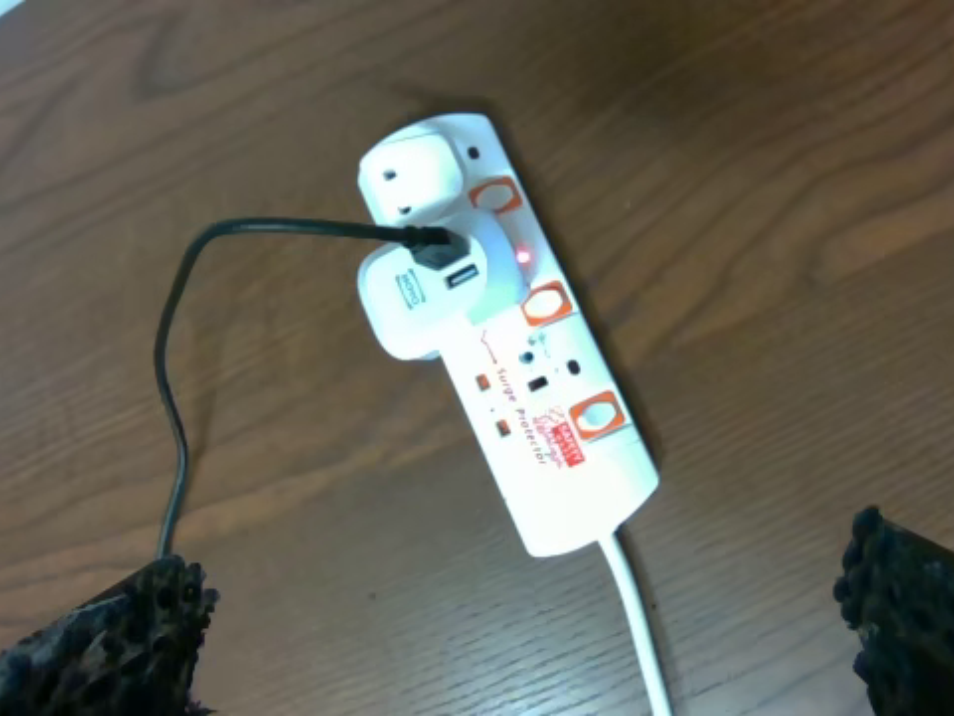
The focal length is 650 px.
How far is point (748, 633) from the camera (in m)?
0.282
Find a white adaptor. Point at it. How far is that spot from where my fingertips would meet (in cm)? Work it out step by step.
Where the fingertips would meet: pixel (495, 592), depth ≈ 9.5 cm
White adaptor: pixel (487, 315), depth ≈ 26.2 cm
Ahead = object depth - fingertip depth = 26.2 - 9.5 = 16.7 cm
Right of the fingertips ≈ -0.3 cm
Down from the fingertips ≈ -5.1 cm
Total distance = √(ahead² + right² + down²) = √(16.7² + (-0.3)² + (-5.1)²) = 17.5 cm
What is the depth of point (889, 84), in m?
0.283
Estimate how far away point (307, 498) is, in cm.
33.2
